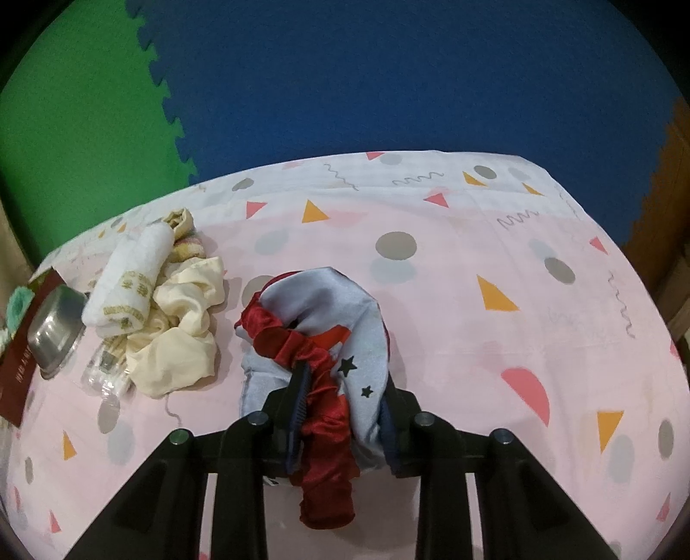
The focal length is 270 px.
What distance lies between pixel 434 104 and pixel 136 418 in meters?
0.455

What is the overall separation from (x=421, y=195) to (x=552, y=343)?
184mm

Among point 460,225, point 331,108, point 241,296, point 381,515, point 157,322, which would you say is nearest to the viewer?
point 381,515

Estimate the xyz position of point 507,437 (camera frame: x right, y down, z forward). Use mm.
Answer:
(52, 43, 62)

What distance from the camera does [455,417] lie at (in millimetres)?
110

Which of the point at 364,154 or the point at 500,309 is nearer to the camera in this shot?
the point at 500,309

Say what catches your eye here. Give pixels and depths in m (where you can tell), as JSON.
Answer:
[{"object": "cream cloth", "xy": [181, 332], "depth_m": 0.130}, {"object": "rolled white towel", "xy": [134, 280], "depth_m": 0.121}, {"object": "red satin scrunchie", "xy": [319, 414], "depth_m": 0.095}, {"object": "dark red lid", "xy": [22, 371]}, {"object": "bowl", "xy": [56, 328]}, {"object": "pale blue star-print cloth", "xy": [358, 328], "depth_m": 0.108}]

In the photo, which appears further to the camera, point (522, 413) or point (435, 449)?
point (522, 413)

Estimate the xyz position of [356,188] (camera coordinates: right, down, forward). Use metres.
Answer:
(0.018, -0.116, 0.264)

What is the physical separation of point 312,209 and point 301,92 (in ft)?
0.627

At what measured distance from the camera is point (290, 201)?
0.259m

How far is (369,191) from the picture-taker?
10.11 inches

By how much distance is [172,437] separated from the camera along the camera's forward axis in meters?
0.062

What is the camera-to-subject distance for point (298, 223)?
0.760 ft

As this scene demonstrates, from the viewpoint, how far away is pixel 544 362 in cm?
11.8

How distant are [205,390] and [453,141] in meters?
0.409

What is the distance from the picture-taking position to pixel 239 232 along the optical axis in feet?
0.778

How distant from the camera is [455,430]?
0.069 m
